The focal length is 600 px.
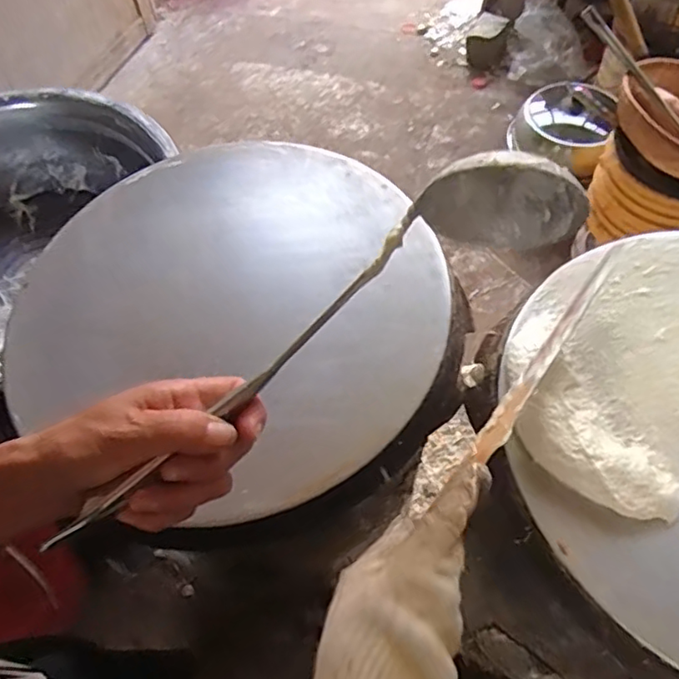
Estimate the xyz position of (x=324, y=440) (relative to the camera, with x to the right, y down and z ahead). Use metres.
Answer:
(-0.011, 0.077, 0.459)

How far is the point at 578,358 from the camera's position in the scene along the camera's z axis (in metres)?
0.49

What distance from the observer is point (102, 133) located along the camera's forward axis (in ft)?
3.16

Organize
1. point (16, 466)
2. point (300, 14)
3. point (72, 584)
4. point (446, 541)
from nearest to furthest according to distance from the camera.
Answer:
point (16, 466)
point (446, 541)
point (72, 584)
point (300, 14)

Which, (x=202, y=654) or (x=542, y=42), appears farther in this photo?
(x=542, y=42)

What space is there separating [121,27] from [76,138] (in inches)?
43.92

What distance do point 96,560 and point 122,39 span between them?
158.9cm

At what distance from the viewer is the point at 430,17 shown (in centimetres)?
211.9

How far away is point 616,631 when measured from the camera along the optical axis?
0.39m

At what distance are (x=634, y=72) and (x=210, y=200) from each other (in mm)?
971

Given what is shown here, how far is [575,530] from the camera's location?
0.42 metres

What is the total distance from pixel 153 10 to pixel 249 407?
2.22 m

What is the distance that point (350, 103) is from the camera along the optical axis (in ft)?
6.34

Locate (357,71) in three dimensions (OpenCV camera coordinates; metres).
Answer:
(0.063, -0.936, 2.078)

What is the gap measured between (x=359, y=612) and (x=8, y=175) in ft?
3.17

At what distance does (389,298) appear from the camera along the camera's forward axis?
0.51m

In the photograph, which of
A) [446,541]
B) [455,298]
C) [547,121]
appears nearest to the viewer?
[446,541]

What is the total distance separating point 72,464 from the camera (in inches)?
11.87

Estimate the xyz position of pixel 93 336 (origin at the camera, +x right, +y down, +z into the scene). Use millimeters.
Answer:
(-223, -3, 539)

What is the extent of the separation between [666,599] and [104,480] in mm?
361

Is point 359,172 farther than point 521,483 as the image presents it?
Yes

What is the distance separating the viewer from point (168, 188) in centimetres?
60.0
